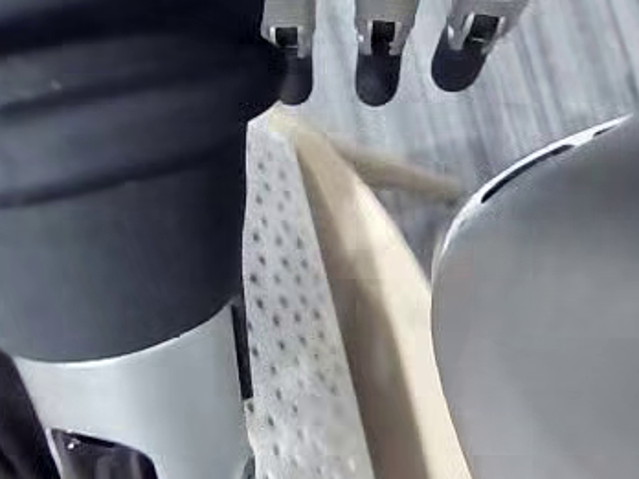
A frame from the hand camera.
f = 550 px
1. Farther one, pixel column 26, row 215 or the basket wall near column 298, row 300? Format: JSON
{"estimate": "basket wall near column 298, row 300"}
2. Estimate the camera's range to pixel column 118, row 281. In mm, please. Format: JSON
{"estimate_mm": 59}
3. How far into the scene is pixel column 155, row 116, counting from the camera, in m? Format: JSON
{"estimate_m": 0.053}
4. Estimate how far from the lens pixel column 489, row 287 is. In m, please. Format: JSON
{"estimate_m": 0.145}
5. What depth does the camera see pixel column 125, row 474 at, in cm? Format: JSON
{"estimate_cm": 7.3}
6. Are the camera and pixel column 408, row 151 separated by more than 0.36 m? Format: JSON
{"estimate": true}
